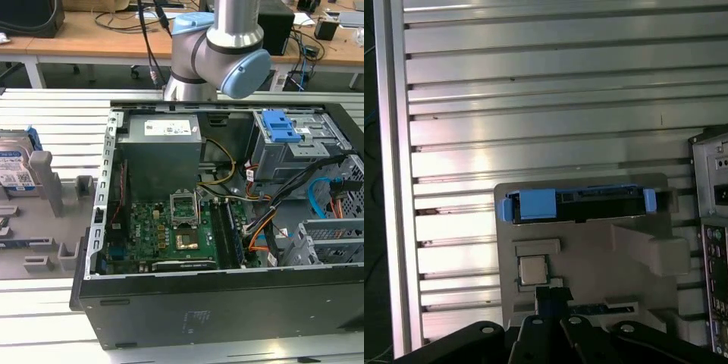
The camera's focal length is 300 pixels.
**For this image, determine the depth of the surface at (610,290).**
About 0.372 metres

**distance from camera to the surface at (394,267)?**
About 0.360 metres

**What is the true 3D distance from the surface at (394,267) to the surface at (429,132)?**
About 0.175 metres

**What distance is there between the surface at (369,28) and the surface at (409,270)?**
About 1.264 metres

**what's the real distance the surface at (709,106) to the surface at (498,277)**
About 0.351 metres

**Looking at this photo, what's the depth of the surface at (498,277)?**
About 0.371 metres

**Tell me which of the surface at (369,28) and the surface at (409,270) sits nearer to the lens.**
The surface at (409,270)

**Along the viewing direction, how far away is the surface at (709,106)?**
About 0.402 metres

